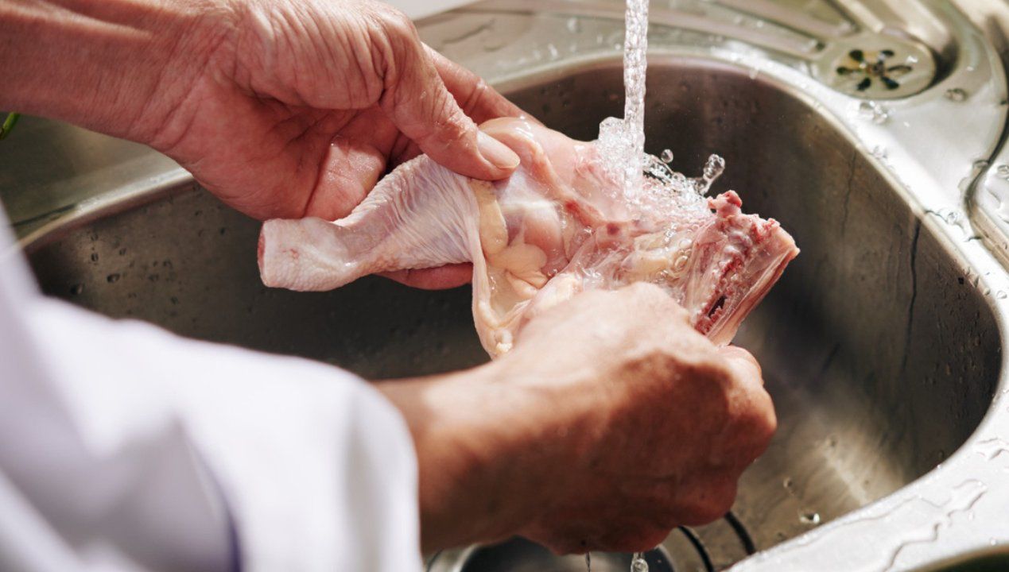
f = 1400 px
the pink raw meat maximum length ... 27 centimetres
the pink raw meat width (real) ... 11 centimetres
sensor-to-sink drain near x=876, y=67 distance ... 79 centimetres
real distance the pink raw meat near x=538, y=239 to the sink drain near x=876, y=67 ... 24 centimetres
